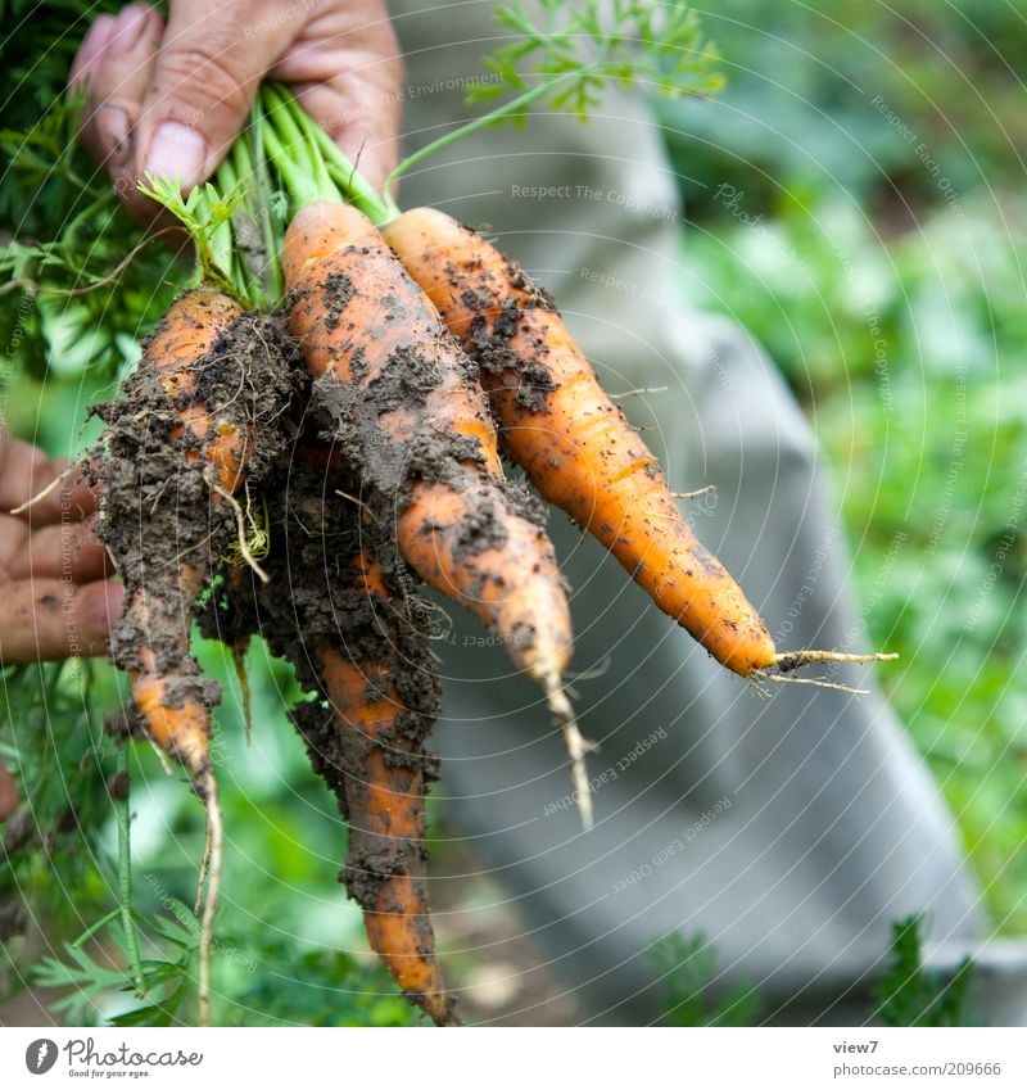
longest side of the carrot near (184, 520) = 19.5 centimetres
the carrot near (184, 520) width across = 3.7 centimetres
